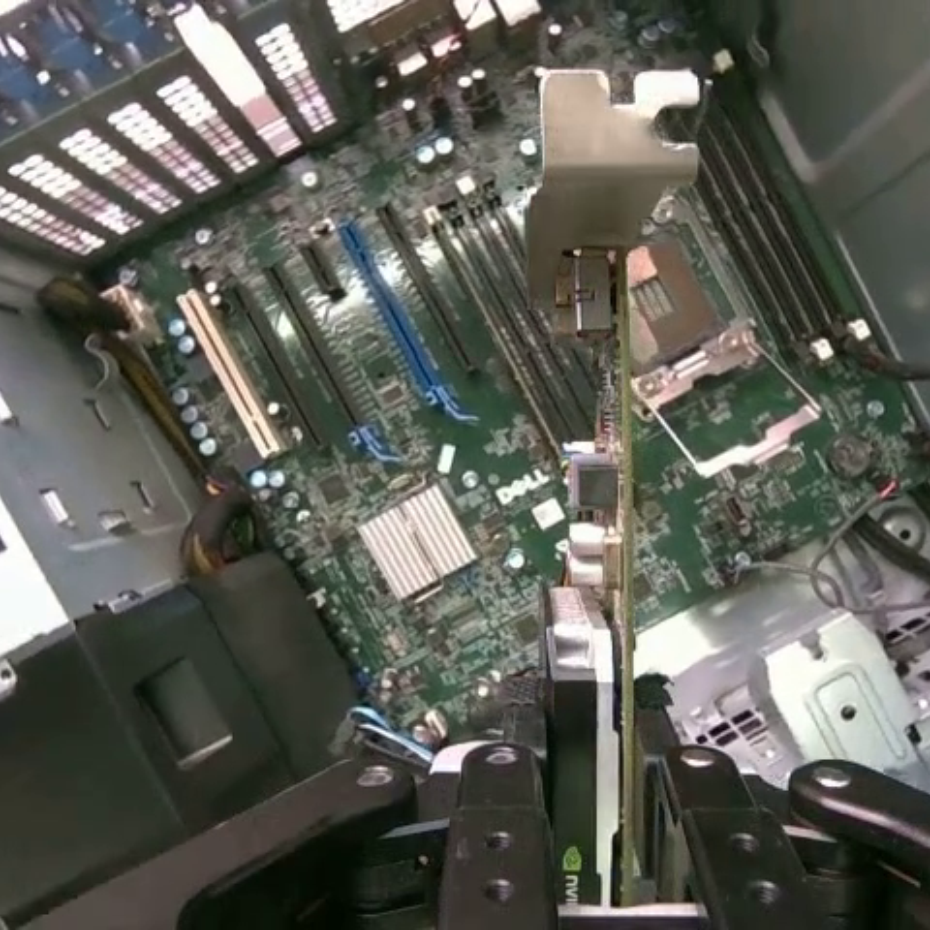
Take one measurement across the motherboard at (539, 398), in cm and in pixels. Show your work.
Actual size ≈ 29.3 cm
Edge pixels: (385, 90), (652, 625)
Apparent size = √((652 - 385)² + (625 - 90)²) = 598 px
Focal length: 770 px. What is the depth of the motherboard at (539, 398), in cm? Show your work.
Distance = focal length × actual size / apparent size = 770 × 29.3 / 598 = 37.7 cm
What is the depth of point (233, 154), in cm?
33.7
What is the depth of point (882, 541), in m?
0.392
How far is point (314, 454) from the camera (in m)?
0.372
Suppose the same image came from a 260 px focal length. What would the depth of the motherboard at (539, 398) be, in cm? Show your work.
Distance = focal length × actual size / apparent size = 260 × 29.3 / 598 = 12.7 cm
